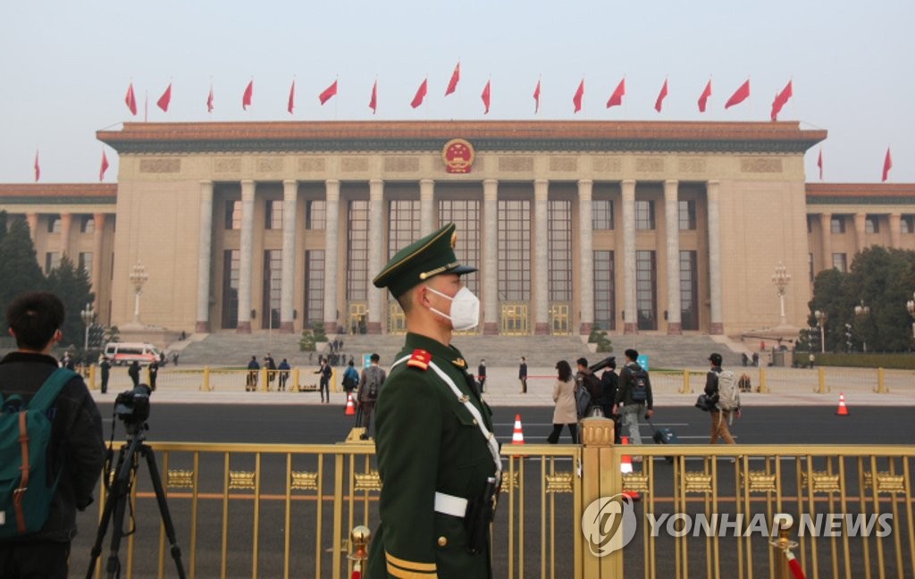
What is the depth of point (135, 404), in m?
3.707
